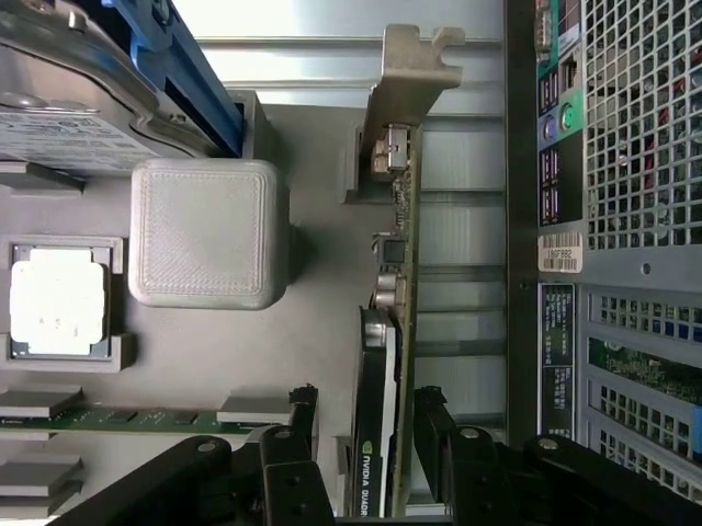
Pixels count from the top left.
Measured from the camera, the silver bracket seen at (410, 67) is 101 millimeters away.
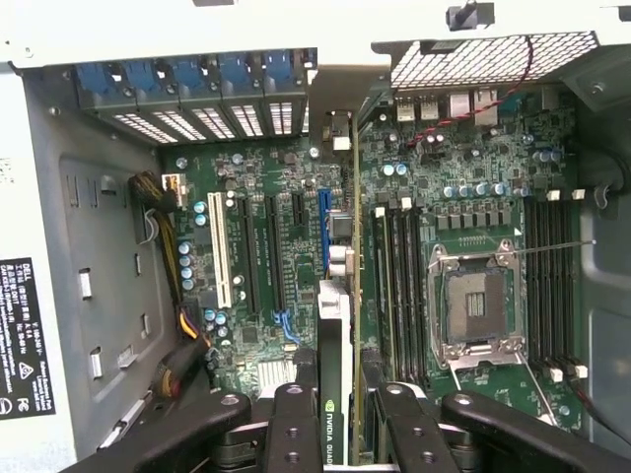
Measured from the camera, the motherboard seen at (295, 186) is 298 millimeters away.
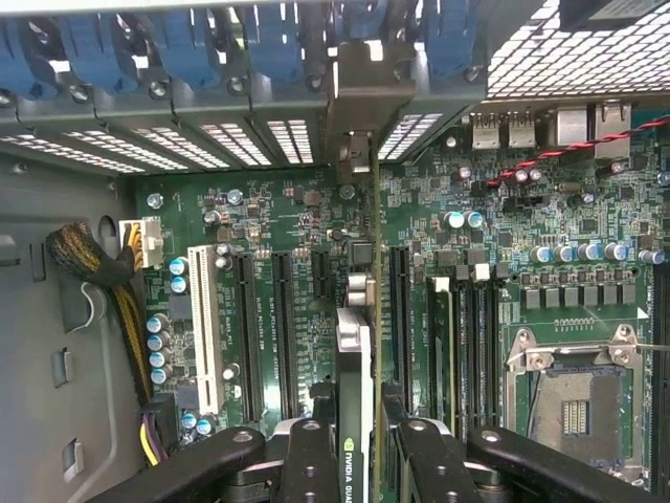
Measured from the camera, the motherboard seen at (292, 211) is 216 millimeters away.
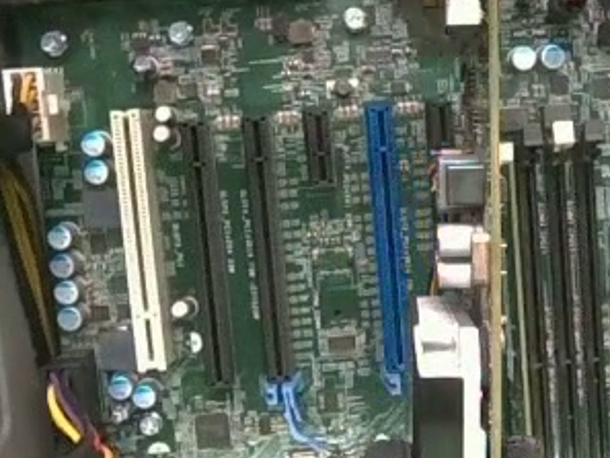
Measured from the camera, the gpu seen at (459, 370) is 130 millimeters away.
